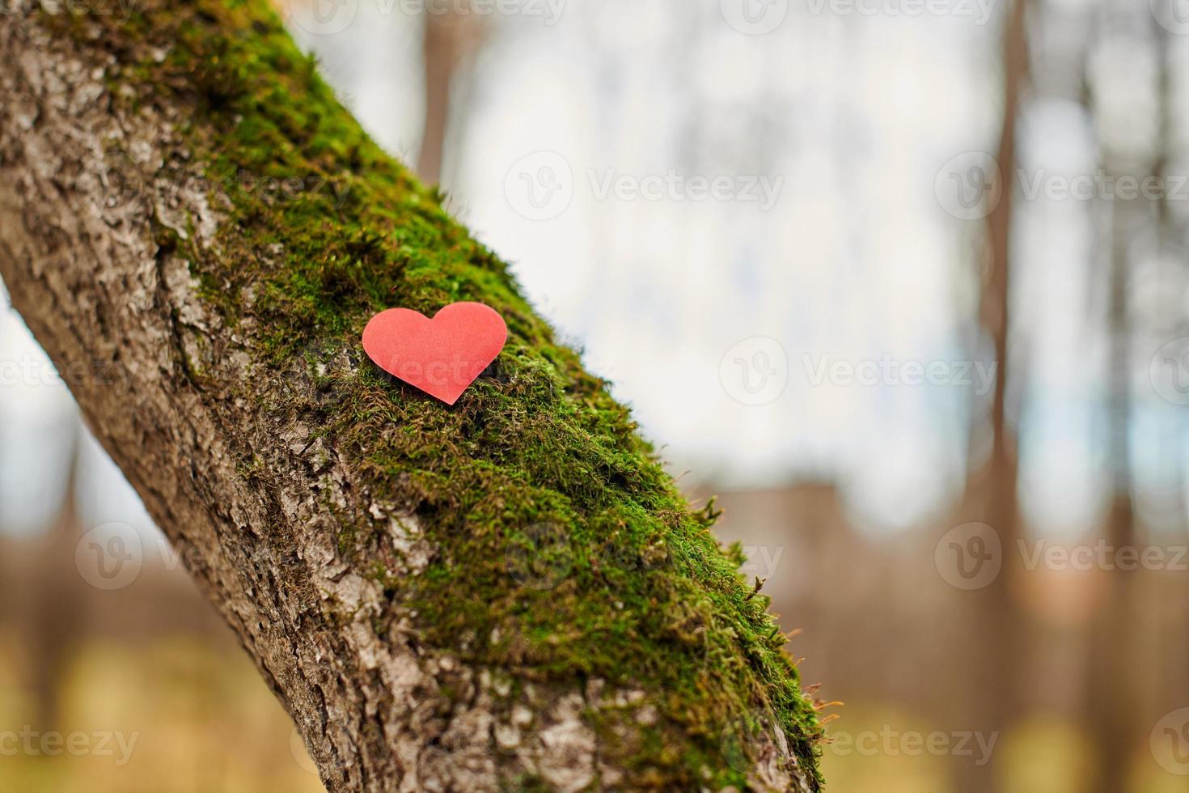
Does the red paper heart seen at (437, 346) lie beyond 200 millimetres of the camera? yes
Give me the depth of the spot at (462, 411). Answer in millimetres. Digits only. 268
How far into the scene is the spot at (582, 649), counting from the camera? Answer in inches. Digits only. 9.4
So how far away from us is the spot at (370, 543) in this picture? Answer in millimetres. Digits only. 254
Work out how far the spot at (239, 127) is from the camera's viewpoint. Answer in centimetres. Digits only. 31.5
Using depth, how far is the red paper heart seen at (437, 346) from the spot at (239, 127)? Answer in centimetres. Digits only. 12.6
